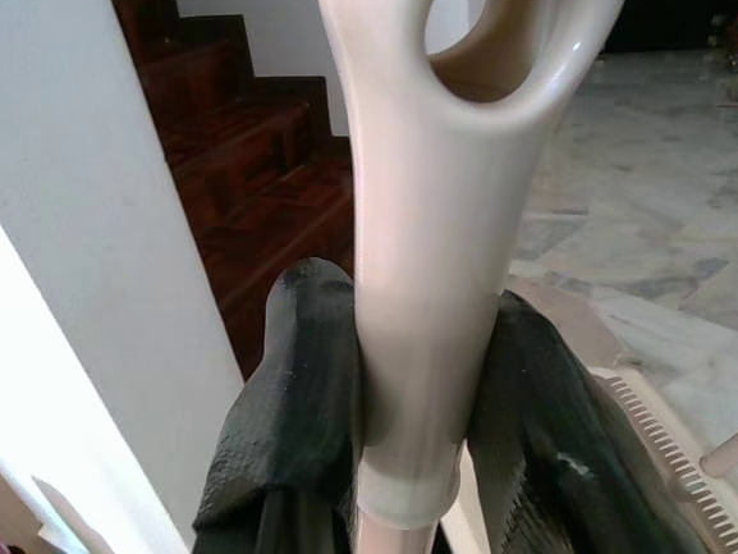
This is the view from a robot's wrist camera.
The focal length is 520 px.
the point at (478, 229) vs the point at (78, 516) nearer ... The point at (478, 229).
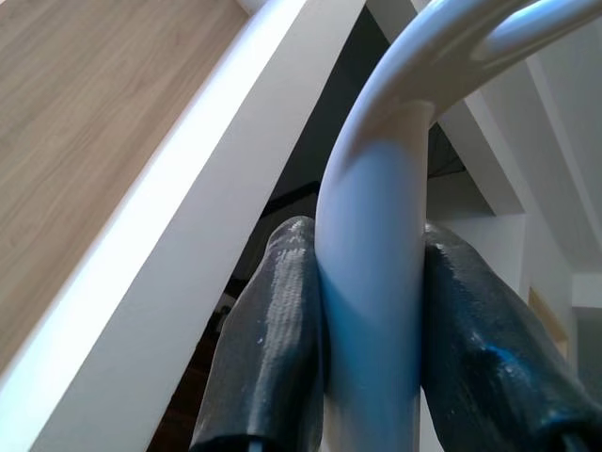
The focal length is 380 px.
the point at (392, 219) vs the point at (110, 107) nearer ... The point at (392, 219).
